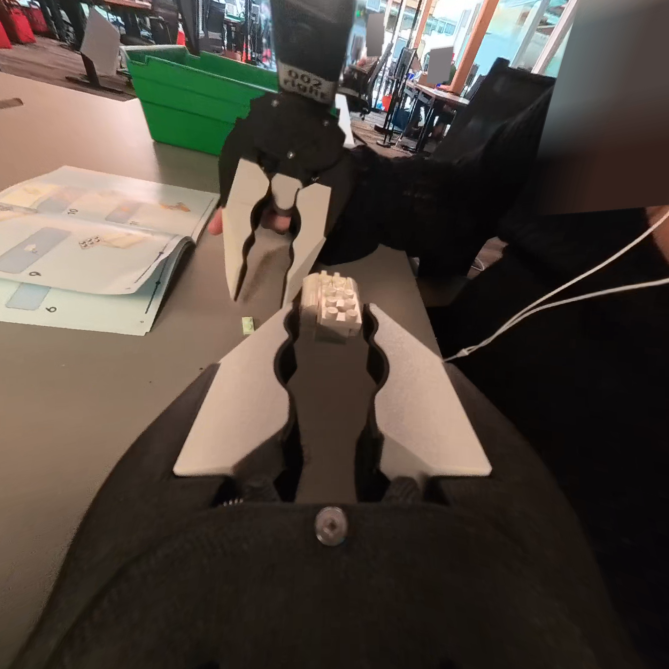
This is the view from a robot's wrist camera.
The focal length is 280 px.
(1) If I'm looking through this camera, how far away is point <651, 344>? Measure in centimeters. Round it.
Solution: 15 centimeters
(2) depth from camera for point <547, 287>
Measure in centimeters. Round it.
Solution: 21 centimeters
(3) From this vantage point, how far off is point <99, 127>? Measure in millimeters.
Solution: 432 millimeters
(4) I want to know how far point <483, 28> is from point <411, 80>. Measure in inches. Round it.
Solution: 53 inches
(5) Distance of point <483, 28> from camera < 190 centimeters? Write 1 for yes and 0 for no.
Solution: 0
